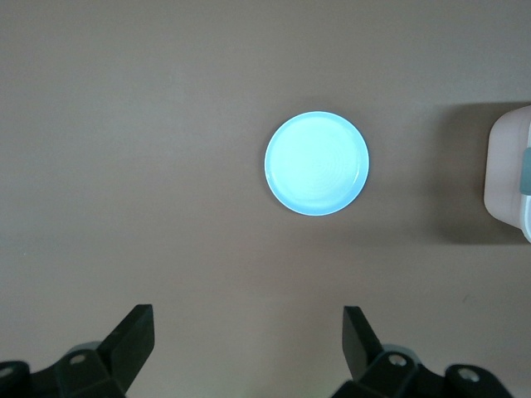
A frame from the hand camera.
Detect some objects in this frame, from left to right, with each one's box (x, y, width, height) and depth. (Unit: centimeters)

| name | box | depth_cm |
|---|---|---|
| light blue plate | [265, 111, 104, 105] | 58.5 |
| white plastic container | [485, 106, 46, 136] | 49.6 |

